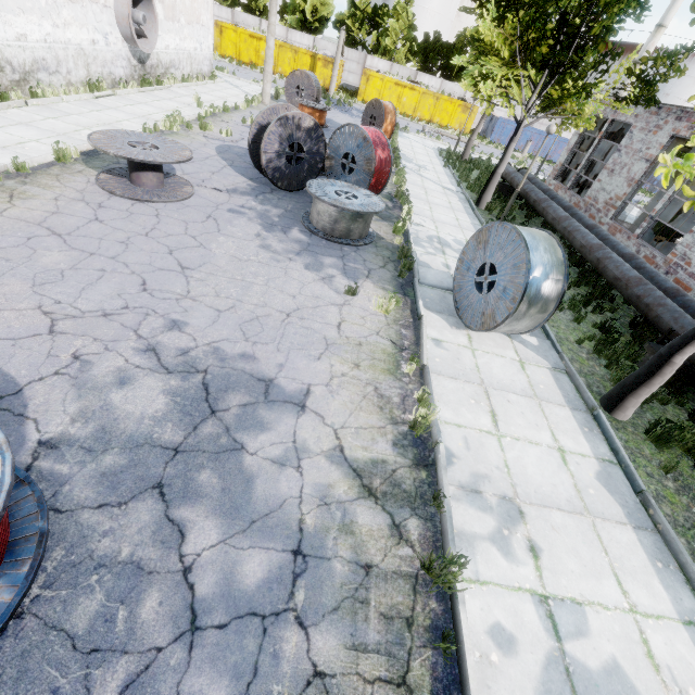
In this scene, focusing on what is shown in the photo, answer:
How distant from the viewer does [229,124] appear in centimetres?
1495

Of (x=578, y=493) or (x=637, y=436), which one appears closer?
(x=578, y=493)

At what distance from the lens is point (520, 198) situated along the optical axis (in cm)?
1819

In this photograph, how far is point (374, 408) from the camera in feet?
16.1

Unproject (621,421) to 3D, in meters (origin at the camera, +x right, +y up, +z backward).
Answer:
(4.82, -1.31, -6.11)

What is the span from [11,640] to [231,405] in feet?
8.20

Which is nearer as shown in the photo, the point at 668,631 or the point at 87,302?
the point at 668,631

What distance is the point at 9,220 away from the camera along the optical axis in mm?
6027

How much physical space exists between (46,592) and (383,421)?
11.9 ft

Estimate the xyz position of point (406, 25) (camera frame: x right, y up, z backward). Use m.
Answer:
(6.29, 34.20, -36.91)

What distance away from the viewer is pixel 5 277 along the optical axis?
16.5ft

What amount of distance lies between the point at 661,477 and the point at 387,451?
445cm

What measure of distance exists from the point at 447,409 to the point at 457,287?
3.32m

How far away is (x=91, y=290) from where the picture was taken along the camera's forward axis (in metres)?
5.26

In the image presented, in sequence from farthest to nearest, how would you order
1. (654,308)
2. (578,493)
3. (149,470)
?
1. (654,308)
2. (578,493)
3. (149,470)

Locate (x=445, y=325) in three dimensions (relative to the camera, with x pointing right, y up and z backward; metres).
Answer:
(2.00, 0.45, -7.06)

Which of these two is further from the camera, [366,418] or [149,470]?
[366,418]

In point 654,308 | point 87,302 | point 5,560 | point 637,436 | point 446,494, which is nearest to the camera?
point 5,560

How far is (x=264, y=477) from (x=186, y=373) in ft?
5.89

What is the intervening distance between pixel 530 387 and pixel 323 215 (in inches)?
238

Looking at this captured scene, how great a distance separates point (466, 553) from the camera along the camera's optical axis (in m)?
3.70

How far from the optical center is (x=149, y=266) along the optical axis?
6055 millimetres

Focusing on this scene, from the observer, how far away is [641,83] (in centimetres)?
1109
